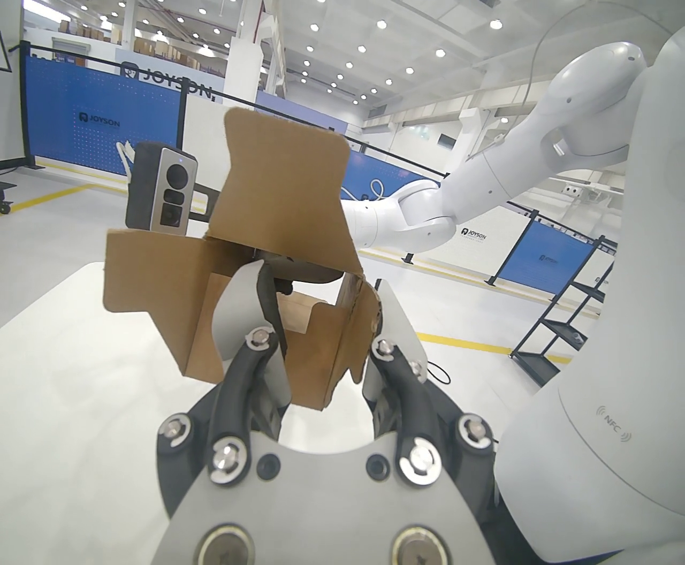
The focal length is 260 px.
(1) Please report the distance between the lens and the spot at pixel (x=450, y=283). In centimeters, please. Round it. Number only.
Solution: 325
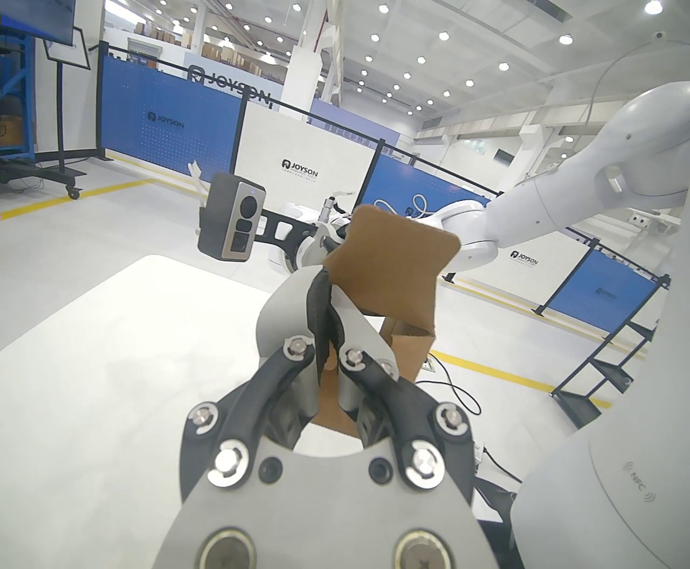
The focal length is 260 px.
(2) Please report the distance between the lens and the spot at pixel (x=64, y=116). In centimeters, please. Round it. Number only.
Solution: 222
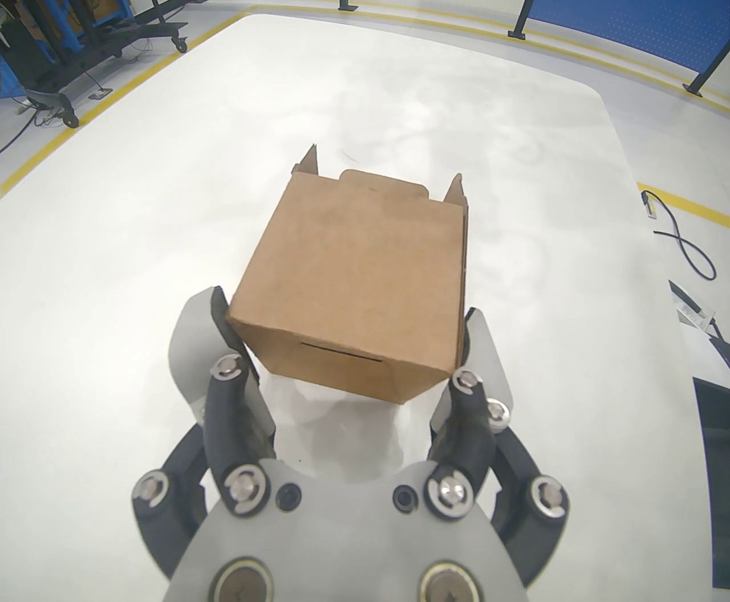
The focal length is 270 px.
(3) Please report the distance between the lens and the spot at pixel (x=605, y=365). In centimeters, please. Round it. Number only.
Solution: 18
